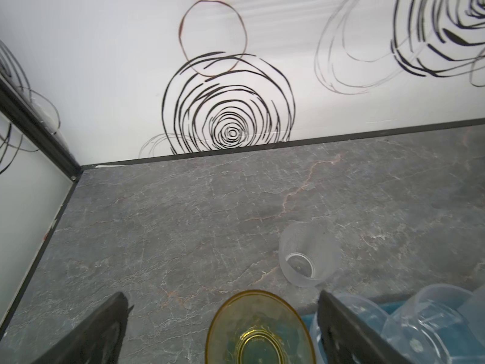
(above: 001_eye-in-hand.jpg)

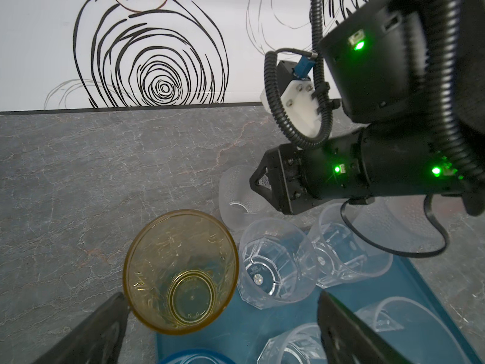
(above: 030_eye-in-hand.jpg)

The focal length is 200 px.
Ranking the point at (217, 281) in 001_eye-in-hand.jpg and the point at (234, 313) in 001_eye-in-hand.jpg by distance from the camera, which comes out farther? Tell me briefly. The point at (217, 281) in 001_eye-in-hand.jpg is further.
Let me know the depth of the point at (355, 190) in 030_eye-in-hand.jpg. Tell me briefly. 17.8 cm from the camera.
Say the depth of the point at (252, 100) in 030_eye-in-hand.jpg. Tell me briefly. Approximately 55.5 cm.
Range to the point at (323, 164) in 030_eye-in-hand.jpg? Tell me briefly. 19.0 cm.
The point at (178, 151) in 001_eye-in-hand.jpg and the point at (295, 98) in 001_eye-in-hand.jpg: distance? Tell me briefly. My estimate is 31.2 cm.
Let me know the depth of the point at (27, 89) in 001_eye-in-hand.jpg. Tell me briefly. 38.8 cm from the camera.
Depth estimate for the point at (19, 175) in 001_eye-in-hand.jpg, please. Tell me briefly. Roughly 38.4 cm from the viewpoint.
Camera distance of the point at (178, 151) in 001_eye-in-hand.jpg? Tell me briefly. Depth: 52.8 cm.
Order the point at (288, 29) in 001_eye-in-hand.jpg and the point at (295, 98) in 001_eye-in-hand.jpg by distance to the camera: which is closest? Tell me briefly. It's the point at (288, 29) in 001_eye-in-hand.jpg.
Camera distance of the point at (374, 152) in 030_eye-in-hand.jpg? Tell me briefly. Close to 15.6 cm.
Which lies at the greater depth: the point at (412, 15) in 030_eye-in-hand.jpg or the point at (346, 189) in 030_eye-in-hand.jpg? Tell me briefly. That would be the point at (346, 189) in 030_eye-in-hand.jpg.
